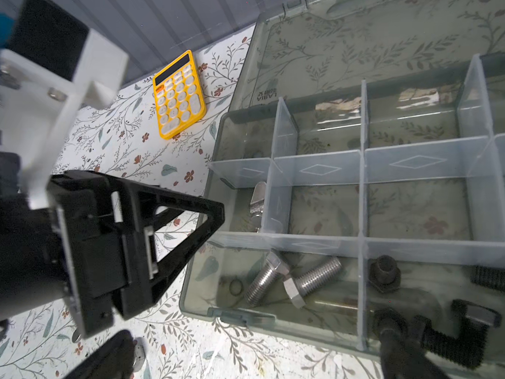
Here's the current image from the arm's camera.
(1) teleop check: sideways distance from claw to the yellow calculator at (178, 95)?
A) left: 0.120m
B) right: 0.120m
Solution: A
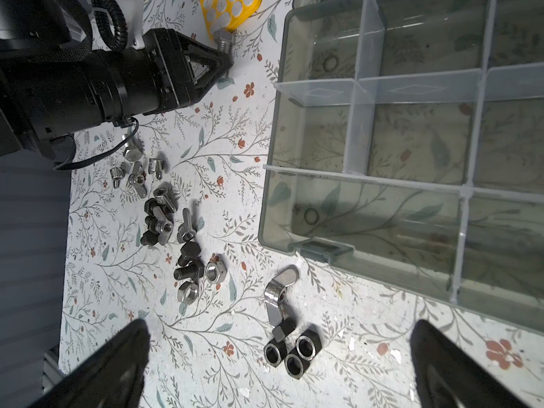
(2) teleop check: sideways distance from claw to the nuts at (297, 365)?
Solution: Right: 0.019m.
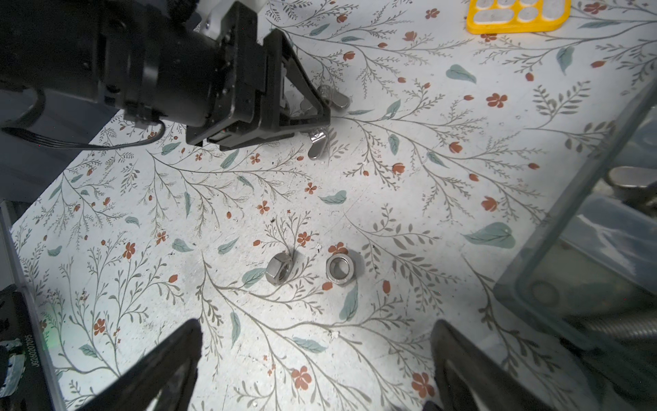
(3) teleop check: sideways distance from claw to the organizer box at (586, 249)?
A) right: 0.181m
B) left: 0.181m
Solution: A
